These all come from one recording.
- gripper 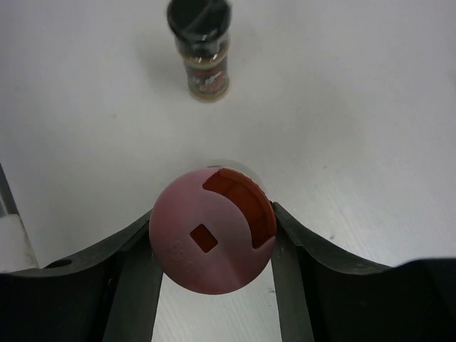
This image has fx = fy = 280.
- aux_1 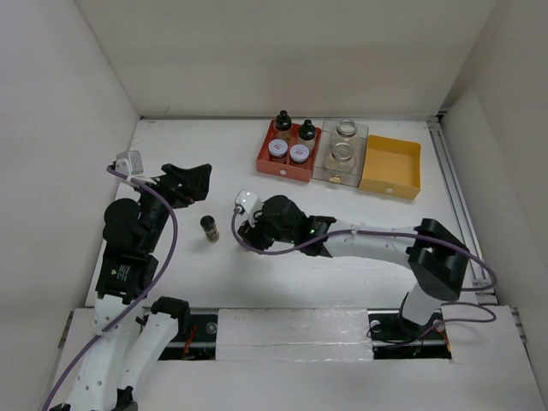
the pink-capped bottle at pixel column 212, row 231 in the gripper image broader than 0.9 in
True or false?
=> true
